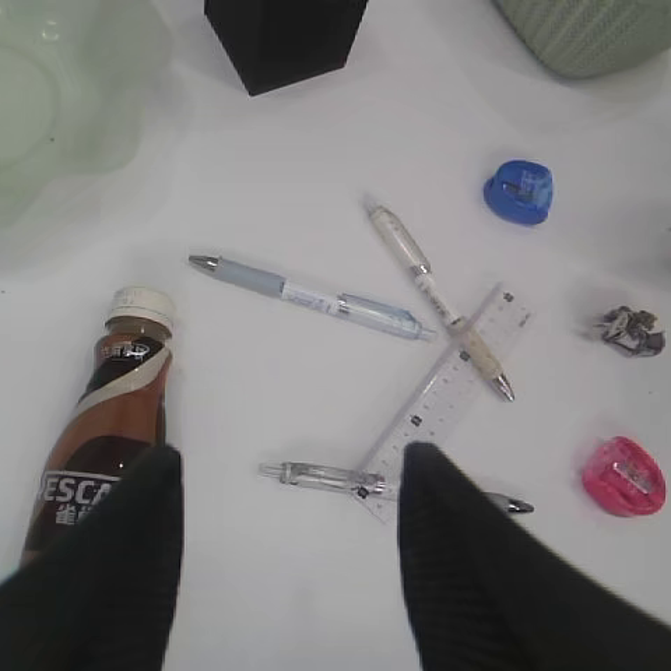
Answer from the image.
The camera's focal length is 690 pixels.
To centre the ruler at <452, 385> in view, should the wrist camera pan left or right?

right

From the camera's view, can you rule out the ruler at <452, 385> being to the right of the coffee bottle at <116, 422>?

no

